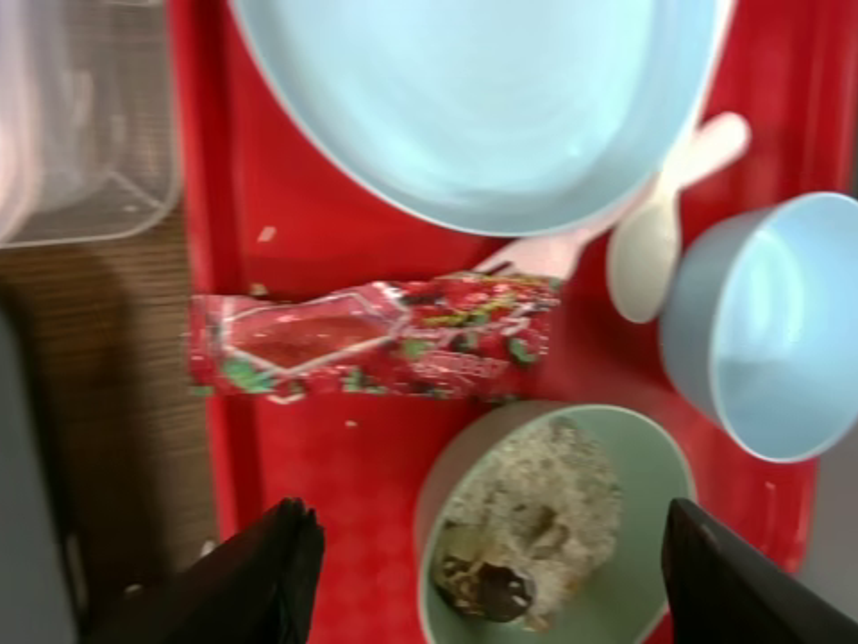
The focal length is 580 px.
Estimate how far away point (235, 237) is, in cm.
19.5
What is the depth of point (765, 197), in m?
0.288
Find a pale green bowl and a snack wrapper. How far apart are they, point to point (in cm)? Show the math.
Pale green bowl: at (612, 616), depth ≈ 24.9 cm
Snack wrapper: at (438, 338), depth ≈ 22.1 cm
Difference across the image ≈ 14.0 cm
Depth difference = 24.9 − 22.1 = 2.8 cm
Distance = √(difference across the image² + depth difference²) = √(14.0² + 2.8²) = 14.3 cm
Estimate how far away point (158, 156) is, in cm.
18.0
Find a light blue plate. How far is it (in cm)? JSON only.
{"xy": [497, 108], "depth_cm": 22.2}
